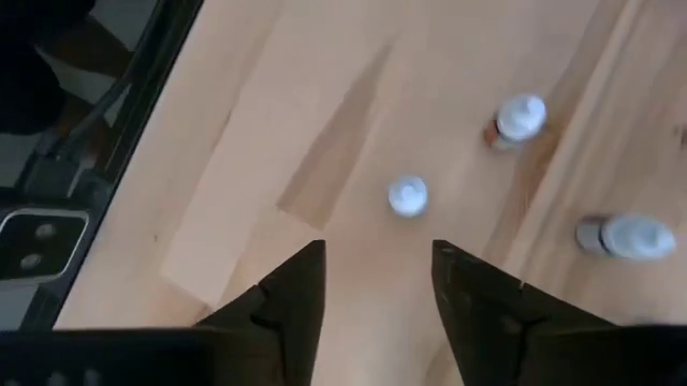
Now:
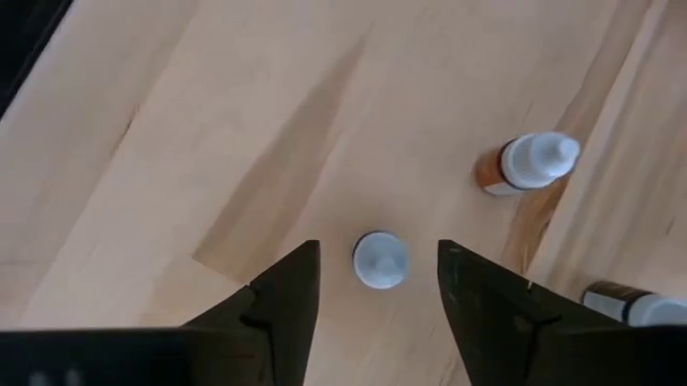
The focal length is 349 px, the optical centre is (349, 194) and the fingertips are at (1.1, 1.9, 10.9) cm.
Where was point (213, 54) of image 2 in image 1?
[283, 60]
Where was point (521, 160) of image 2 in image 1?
[508, 120]
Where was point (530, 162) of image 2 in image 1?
[514, 119]
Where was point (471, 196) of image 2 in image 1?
[481, 152]
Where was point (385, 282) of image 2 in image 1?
[413, 211]
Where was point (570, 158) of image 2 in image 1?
[538, 111]
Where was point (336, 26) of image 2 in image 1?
[369, 32]
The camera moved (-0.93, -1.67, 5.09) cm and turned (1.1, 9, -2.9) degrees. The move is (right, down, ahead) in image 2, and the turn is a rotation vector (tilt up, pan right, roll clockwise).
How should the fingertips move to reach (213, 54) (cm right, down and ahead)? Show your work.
Same point in image 1: (283, 60)
Lens distortion: small
With the camera's turn undone = (283, 60) rotated by (-1.1, -9, 2.9) degrees = (232, 58)
Parallax in x = 232 - 213 = 19 px
Pixels from centre = 232 - 349 = -117 px
Depth = (focal length × move right - pixels from centre × move ahead) / parallax = (349 × (-0.93) - (-117) × 5.09) / 19 = (-324.57 - (-595.53)) / 19 = 270.96 / 19 = 14.3 cm
Right of the camera = (x - centre x) × depth / focal length = (213 - 349) × 14.3 / 349 = -5.6 cm
Down from the camera = (y - centre y) × depth / focal length = (54 - 194) × 14.3 / 349 = -5.7 cm
Offset = (right, down, depth) - fingertips = (-5.6, -5.7, 14.3) - (1.1, 1.9, 10.9) = (-6.7, -7.6, 3.4) cm
Between the fingers? no
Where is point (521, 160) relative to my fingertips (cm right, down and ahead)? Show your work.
Same point in image 1: (508, 120)
Lens distortion: small
With the camera's turn undone = (508, 120) rotated by (-1.1, -9, 2.9) degrees = (448, 137)
Parallax in x = 448 - 521 = -73 px
Pixels from centre = 448 - 349 = 99 px
Depth = (focal length × move right - pixels from centre × move ahead) / parallax = (349 × (-0.93) - 99 × 5.09) / (-73) = (-324.57 - 503.91) / (-73) = -828.48 / (-73) = 11.3 cm
Right of the camera = (x - centre x) × depth / focal length = (521 - 349) × 11.3 / 349 = 5.6 cm
Down from the camera = (y - centre y) × depth / focal length = (160 - 194) × 11.3 / 349 = -1.1 cm
Offset = (right, down, depth) - fingertips = (5.6, -1.1, 11.3) - (1.1, 1.9, 10.9) = (4.5, -3.0, 0.4) cm
Between the fingers? no
